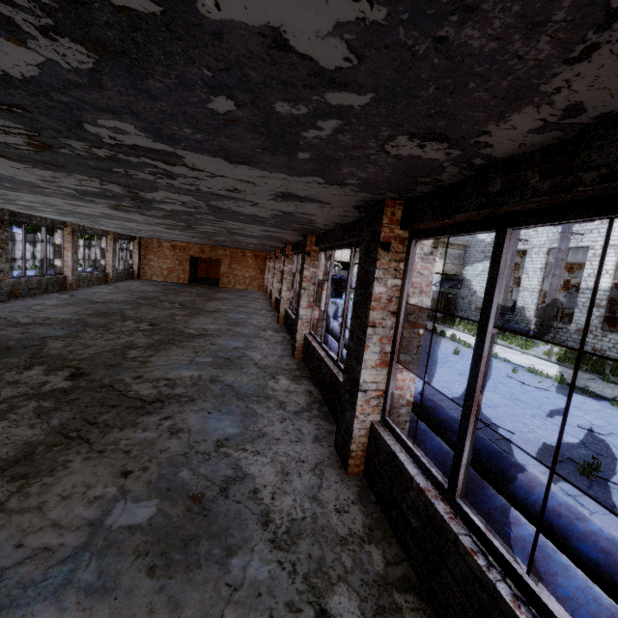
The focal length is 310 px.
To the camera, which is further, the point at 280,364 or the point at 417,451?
the point at 280,364

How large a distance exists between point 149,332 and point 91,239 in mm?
48736

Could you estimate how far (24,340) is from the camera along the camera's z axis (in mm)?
7109

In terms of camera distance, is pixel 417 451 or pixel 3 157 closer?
pixel 417 451

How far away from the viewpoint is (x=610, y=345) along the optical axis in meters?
18.1

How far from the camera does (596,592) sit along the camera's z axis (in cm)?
248

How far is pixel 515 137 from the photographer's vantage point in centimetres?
165

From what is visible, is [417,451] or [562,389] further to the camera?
[562,389]

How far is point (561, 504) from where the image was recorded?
3494 millimetres

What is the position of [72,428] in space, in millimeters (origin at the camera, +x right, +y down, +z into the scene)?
(-3055, 1543, 3998)

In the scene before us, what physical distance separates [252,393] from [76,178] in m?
4.16

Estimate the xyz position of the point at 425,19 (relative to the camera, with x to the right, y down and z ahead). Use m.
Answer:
(0.37, -0.91, 0.97)

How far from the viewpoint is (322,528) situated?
289 cm

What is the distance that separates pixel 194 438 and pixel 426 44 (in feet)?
14.5

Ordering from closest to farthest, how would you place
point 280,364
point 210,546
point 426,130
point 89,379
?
point 426,130 → point 210,546 → point 89,379 → point 280,364

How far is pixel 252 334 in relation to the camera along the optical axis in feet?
33.3

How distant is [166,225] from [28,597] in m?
9.59

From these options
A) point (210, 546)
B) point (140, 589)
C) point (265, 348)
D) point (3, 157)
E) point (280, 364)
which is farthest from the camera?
point (265, 348)

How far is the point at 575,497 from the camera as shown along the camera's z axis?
5.64 meters

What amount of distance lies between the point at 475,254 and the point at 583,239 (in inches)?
383

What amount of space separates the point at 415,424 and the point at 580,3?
506cm

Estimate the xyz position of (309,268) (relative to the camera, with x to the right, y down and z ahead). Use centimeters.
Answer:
(1, -101, 777)

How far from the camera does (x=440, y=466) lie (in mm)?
4078
